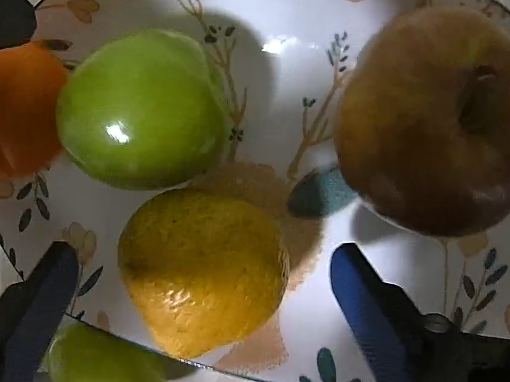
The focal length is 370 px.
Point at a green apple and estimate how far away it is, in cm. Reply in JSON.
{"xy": [143, 110], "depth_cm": 10.7}
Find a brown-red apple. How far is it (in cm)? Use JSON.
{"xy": [438, 119], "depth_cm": 7.2}
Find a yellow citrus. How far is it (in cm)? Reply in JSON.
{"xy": [203, 274], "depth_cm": 9.9}
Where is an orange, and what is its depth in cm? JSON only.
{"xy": [0, 110], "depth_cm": 12.5}
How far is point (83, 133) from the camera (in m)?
0.111
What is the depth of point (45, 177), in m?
0.180
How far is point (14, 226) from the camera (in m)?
0.174
